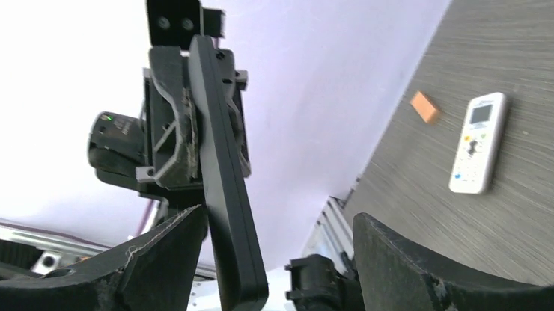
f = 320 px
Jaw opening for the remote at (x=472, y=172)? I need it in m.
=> 0.048 m
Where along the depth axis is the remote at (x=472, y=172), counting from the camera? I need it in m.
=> 0.400 m
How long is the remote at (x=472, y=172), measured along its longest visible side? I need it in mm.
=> 131 mm
